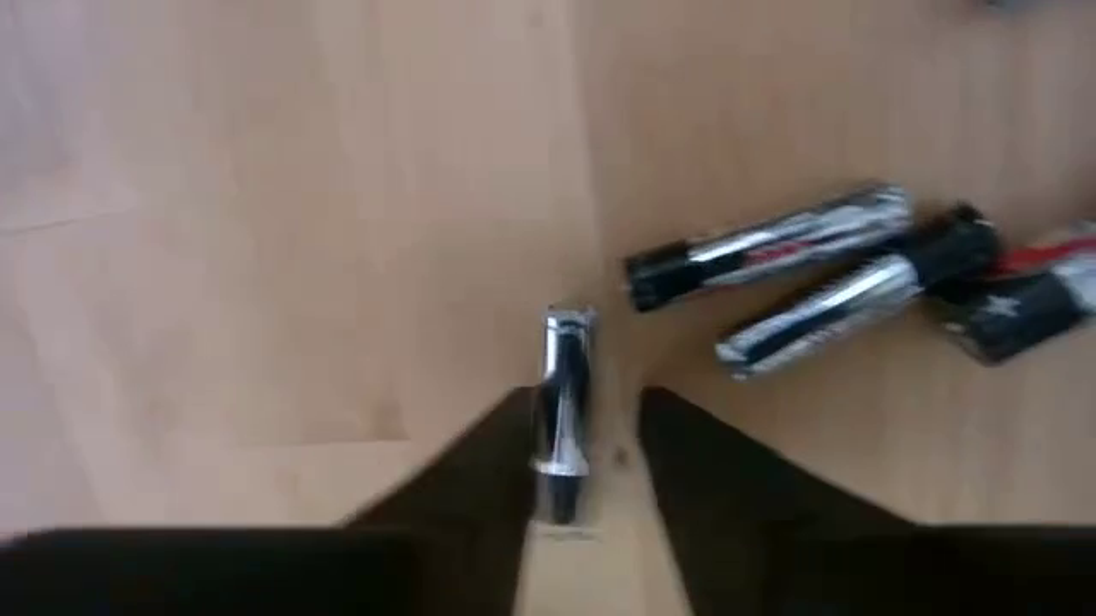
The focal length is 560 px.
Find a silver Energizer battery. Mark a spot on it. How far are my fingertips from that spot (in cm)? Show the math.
Where the fingertips would meet: at (604, 411), depth ~ 11.0 cm
Silver Energizer battery: at (850, 223), depth ~ 7.7 cm
Forward = object depth - fingertip depth = 7.7 - 11.0 = -3.3 cm
Right of the fingertips ~ 3.1 cm
Down from the fingertips ~ -3.2 cm
Straight-line distance = sqrt(forward**2 + right**2 + down**2) = sqrt((-3.3)**2 + 3.1**2 + (-3.2)**2) = 5.5 cm
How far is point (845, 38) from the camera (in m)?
0.076
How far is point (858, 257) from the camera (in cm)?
8.3
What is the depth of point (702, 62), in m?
0.081
